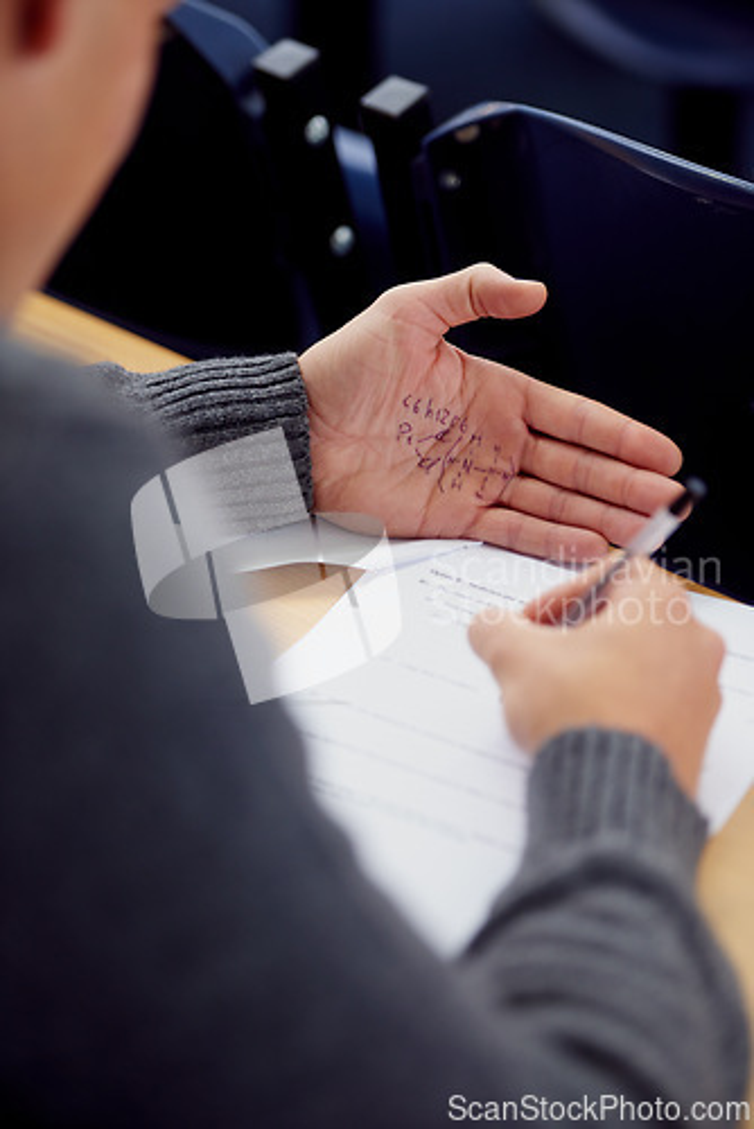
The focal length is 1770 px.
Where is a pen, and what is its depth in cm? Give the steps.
Location: (637, 547)
Endpoints: (565, 624), (700, 479)
Size in pixels = √((700 − 565)² + (624 − 479)²) = 198 px
Real size ≈ 7.5 cm
Distance from the camera = focal length × real size ÷ size in pixels = 1770 × 7.5 ÷ 198 = 67.0 cm
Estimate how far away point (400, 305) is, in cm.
78.8
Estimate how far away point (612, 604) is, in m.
0.67
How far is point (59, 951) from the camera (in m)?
0.50
